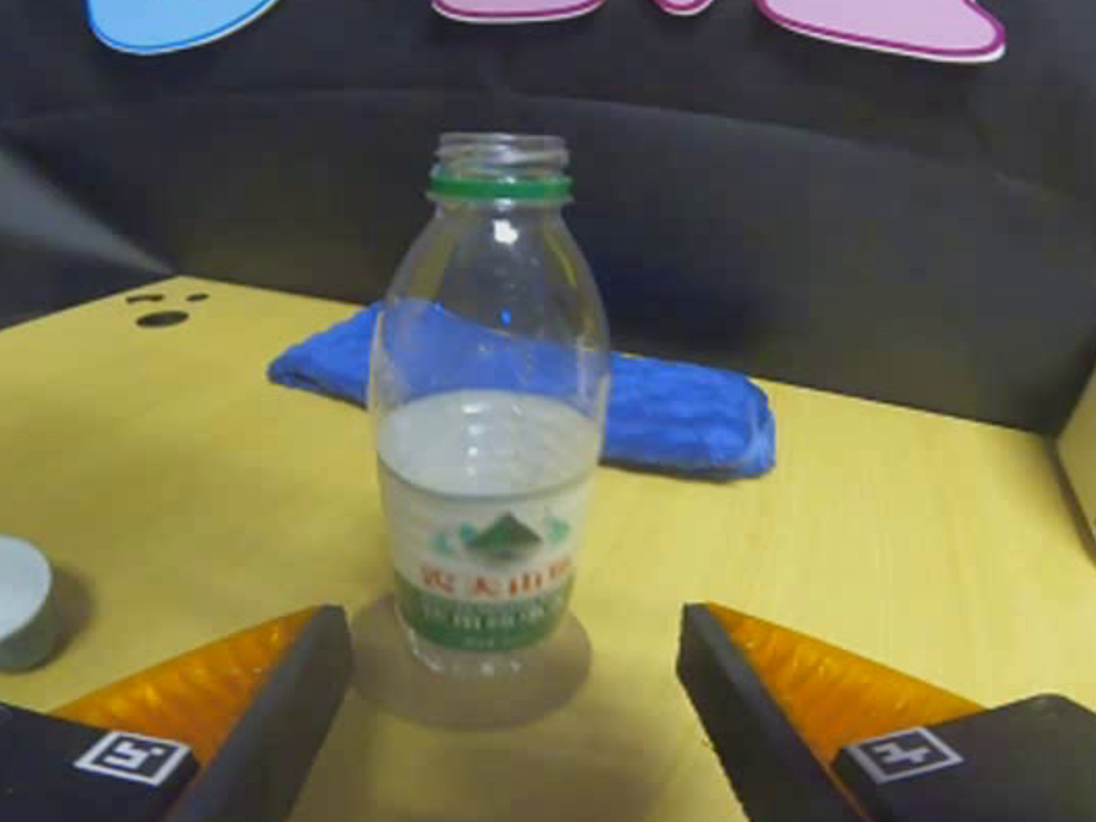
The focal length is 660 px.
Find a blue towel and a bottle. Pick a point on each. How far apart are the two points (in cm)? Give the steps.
Blue towel: at (690, 426), depth ~ 39.0 cm
Bottle: at (497, 333), depth ~ 14.9 cm
Gap in the image plane ~ 11.8 cm
Depth gap = 39.0 - 14.9 = 24.1 cm
Distance = sqrt(gap in the image plane**2 + depth gap**2) = sqrt(11.8**2 + 24.1**2) = 26.8 cm
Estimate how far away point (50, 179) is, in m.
0.534
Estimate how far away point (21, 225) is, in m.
0.564
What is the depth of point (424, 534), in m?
0.178
